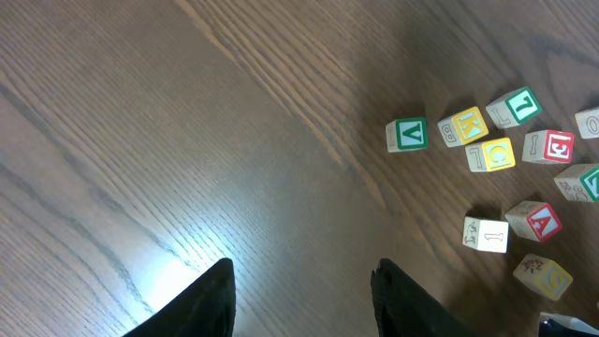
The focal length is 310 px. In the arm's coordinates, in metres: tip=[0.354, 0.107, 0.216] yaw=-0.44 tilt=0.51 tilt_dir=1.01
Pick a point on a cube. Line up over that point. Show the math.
Cube: at (515, 108)
Spot straight below the gripper: (286, 211)
Offset right in the picture ≈ 0.227 m
Offset up in the picture ≈ 0.108 m
Picture right, in the arm's axes = (cos(yaw), sin(yaw)) = (cos(-0.44), sin(-0.44)) = (0.905, -0.426)
Picture up, in the arm's axes = (-sin(yaw), cos(yaw)) = (0.426, 0.905)
Move = offset right × picture right + offset up × picture up = 0.227 × (0.905, -0.426) + 0.108 × (0.426, 0.905) = (0.251, 0.001) m
Goal = tip + move = (0.354, 0.107) + (0.251, 0.001) = (0.605, 0.108) m
Length of the move = √(0.251² + 0.001²) = 0.251 m
Already lined up (within 0.02 m)? 0.251 ≥ 0.02, so no
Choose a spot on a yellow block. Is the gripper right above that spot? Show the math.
Yellow block: at (469, 122)
Spot straight below the gripper: (286, 211)
Offset right in the picture ≈ 0.180 m
Offset up in the picture ≈ 0.092 m
Picture right, in the arm's axes = (cos(yaw), sin(yaw)) = (cos(-0.44), sin(-0.44)) = (0.905, -0.426)
Picture up, in the arm's axes = (-sin(yaw), cos(yaw)) = (0.426, 0.905)
Move = offset right × picture right + offset up × picture up = 0.180 × (0.905, -0.426) + 0.092 × (0.426, 0.905) = (0.202, 0.007) m
Goal = tip + move = (0.354, 0.107) + (0.202, 0.007) = (0.556, 0.114) m
Length of the move = √(0.202² + 0.007²) = 0.202 m
Lined up (within 0.02 m)? 0.202 ≥ 0.02, so no
